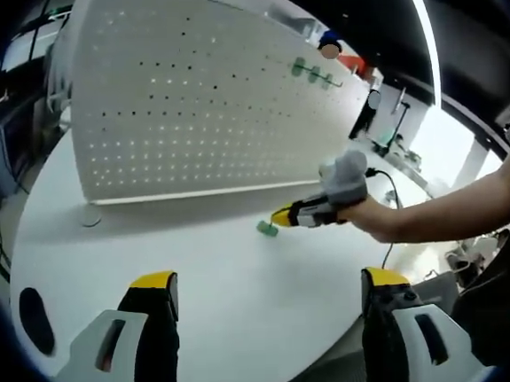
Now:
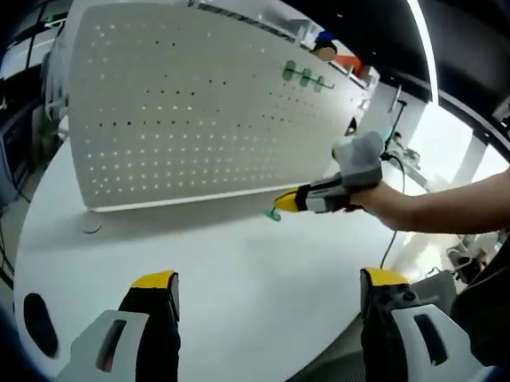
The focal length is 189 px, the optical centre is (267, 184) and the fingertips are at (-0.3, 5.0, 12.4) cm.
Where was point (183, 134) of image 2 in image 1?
[188, 126]
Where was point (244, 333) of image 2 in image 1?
[245, 333]
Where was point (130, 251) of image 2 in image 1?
[131, 246]
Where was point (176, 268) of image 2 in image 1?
[174, 268]
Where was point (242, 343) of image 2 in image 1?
[243, 342]
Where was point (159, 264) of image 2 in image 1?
[159, 261]
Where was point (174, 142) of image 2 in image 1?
[179, 134]
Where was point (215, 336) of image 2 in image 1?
[216, 335]
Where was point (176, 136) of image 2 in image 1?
[181, 129]
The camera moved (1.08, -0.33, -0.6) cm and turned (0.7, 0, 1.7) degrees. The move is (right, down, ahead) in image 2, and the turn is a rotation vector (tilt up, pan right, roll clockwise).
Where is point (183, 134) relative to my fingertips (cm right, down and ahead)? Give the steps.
Same point in image 1: (188, 126)
Lens distortion: small
With the camera's turn undone = (188, 126) rotated by (-0.7, 0, -1.7) degrees = (187, 131)
Parallax in x = 187 - 183 = 4 px, too small to triangulate
Depth ≈ 30.0 cm
Right of the camera ≈ -14.9 cm
Down from the camera ≈ -8.8 cm
Offset = (right, down, depth) - fingertips = (-14.9, -8.8, 30.0) - (-0.3, 5.0, 12.4) = (-14.6, -13.8, 17.6) cm
Between the fingers? no
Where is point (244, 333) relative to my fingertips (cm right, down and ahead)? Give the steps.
Same point in image 1: (245, 333)
Lens distortion: too large to triangulate
Depth ≈ 20.3 cm
Right of the camera ≈ -3.3 cm
Down from the camera ≈ 21.0 cm
Offset = (right, down, depth) - fingertips = (-3.3, 21.0, 20.3) - (-0.3, 5.0, 12.4) = (-3.0, 16.0, 7.9) cm
Between the fingers? no
